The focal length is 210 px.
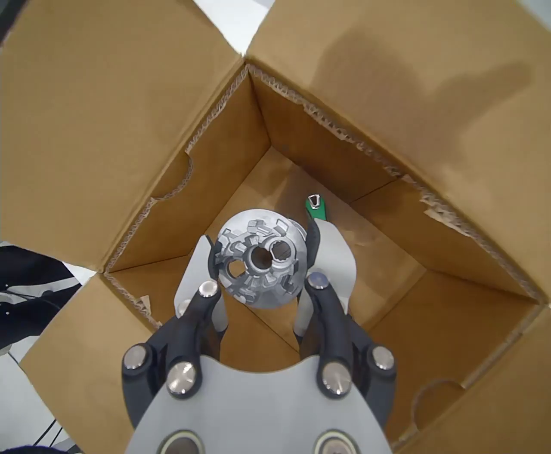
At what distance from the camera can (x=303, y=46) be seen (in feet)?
0.47

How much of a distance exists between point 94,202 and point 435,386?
32.6 cm

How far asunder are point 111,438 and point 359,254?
33.1cm

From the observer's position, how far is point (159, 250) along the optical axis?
0.25 metres

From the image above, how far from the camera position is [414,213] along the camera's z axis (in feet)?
0.58

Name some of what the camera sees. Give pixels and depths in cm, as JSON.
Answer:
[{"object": "metal disc", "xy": [276, 280], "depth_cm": 11.3}]

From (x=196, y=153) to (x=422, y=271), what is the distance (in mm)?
327

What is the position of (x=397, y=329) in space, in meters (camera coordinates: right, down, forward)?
(0.162, 0.131, 0.257)

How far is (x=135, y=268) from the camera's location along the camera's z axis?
0.23m

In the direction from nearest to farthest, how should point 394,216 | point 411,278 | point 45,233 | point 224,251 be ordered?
point 224,251, point 45,233, point 394,216, point 411,278

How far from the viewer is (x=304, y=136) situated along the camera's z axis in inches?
8.18

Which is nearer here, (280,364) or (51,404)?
(51,404)

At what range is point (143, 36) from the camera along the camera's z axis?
126mm

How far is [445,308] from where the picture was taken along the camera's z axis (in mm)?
219

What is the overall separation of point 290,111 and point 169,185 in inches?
5.01

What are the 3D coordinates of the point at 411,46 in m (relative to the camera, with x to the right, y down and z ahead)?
(0.093, -0.118, 0.122)

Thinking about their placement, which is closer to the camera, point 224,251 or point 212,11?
point 224,251

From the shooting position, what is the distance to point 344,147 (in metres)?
0.17
